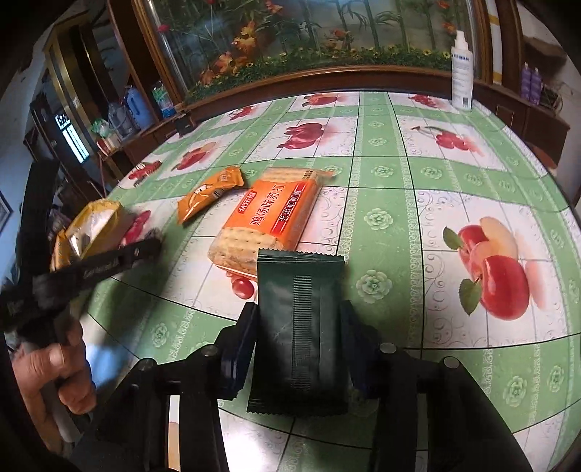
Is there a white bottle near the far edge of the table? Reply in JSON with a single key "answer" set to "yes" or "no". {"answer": "yes"}
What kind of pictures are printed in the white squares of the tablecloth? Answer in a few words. Red fruit
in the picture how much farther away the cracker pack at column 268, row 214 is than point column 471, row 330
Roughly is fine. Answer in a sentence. The depth of the cracker pack at column 268, row 214 exceeds that of point column 471, row 330 by 7 centimeters.
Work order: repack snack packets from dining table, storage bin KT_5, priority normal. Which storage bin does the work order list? The work order lists storage bin KT_5.
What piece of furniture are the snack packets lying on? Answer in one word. Table
